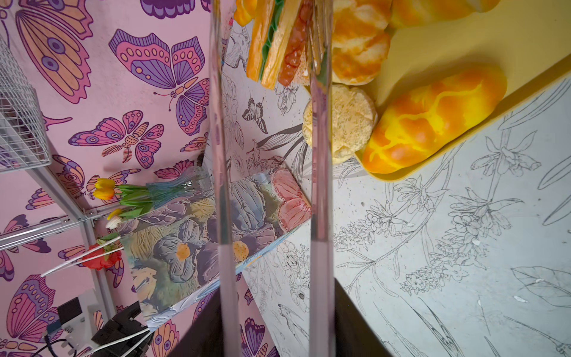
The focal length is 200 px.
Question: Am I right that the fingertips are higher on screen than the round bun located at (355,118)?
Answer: No.

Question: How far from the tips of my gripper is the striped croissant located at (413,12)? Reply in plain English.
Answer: Straight-line range from the fingertips to the striped croissant located at (413,12): 0.222 meters.

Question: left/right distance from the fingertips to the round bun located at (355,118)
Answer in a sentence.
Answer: The left-right offset of the round bun located at (355,118) with respect to the end effector is 0.079 meters to the right.

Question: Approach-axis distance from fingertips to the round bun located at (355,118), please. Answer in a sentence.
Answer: The round bun located at (355,118) lies ahead of the gripper tips, along the gripper axis, by 0.157 meters.

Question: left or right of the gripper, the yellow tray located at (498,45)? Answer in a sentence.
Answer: The yellow tray is positioned to the gripper's right.

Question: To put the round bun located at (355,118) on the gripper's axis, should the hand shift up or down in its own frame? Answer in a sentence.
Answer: To aim directly at the round bun located at (355,118), the end effector must shift, in its own frame, up.

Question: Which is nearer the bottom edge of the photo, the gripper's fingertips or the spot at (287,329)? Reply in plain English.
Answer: The spot at (287,329) is closer to the bottom edge than the gripper's fingertips.

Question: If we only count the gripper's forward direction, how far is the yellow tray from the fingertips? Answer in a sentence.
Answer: The approach depth from the fingertips to the yellow tray is about 0.123 meters.

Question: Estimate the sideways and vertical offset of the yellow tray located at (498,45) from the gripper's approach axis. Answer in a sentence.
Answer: To line the gripper up with the yellow tray located at (498,45) in its own frame, it should move 0.171 meters to the right and 0.103 meters up.

